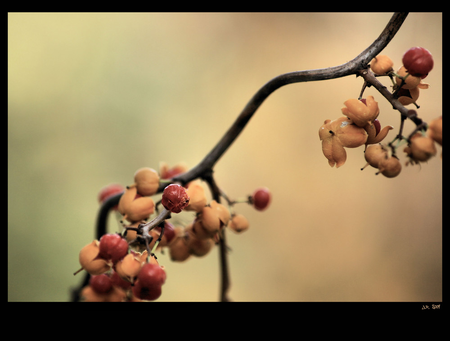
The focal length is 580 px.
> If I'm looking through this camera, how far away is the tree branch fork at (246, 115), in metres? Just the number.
0.147
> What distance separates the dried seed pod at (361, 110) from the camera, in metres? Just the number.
0.131
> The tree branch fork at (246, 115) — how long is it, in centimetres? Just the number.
10.1
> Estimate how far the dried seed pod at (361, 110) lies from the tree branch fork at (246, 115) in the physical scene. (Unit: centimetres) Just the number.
3.0
